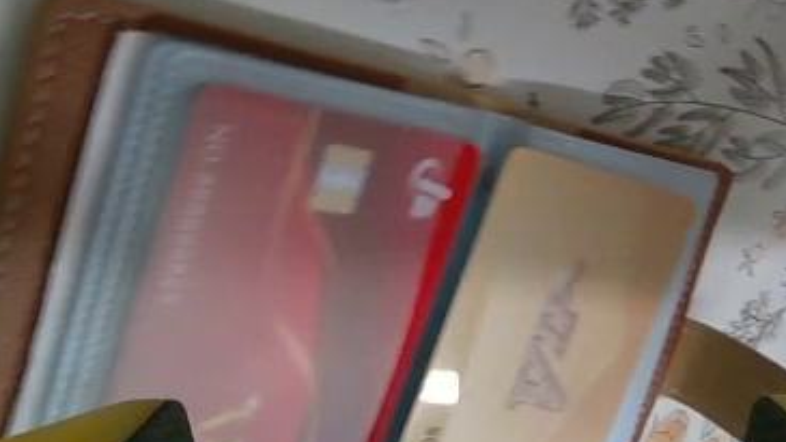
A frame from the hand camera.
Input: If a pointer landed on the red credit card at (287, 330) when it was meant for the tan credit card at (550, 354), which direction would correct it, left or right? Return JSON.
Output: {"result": "right"}
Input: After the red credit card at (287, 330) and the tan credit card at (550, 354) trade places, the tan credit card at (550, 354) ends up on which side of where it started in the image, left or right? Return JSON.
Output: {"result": "left"}
